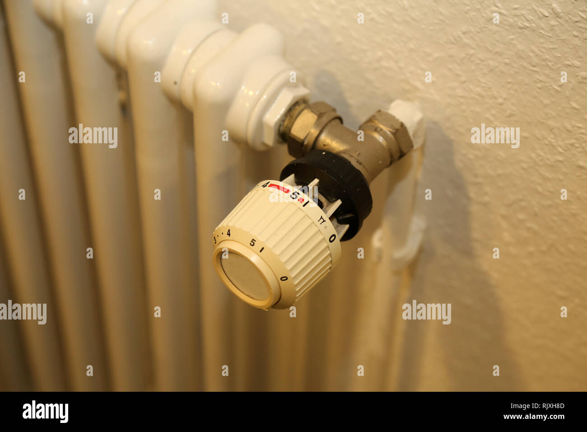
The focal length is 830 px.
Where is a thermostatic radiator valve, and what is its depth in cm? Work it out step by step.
Position in the image: (306, 204)
Endpoints: (238, 295), (410, 105)
Apparent size = √((410 − 238)² + (295 − 105)²) = 256 px
Physical size ≈ 11.3 cm
Distance = focal length × physical size ÷ apparent size = 830 × 11.3 ÷ 256 = 36.6 cm
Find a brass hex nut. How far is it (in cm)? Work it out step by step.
Position in the image: (305, 125)
Endpoints: (287, 150), (326, 103)
Apparent size = √((326 − 287)² + (150 − 103)²) = 61 px
Physical size ≈ 2.9 cm
Distance = focal length × physical size ÷ apparent size = 830 × 2.9 ÷ 61 = 39.5 cm
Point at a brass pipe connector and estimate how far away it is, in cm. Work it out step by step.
Position in the image: (344, 139)
Endpoints: (281, 124), (411, 148)
Apparent size = √((411 − 281)² + (148 − 124)²) = 132 px
Physical size ≈ 6.3 cm
Distance = focal length × physical size ÷ apparent size = 830 × 6.3 ÷ 132 = 39.6 cm
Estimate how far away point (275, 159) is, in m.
0.456
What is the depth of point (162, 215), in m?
0.463
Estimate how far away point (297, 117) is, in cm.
40.0
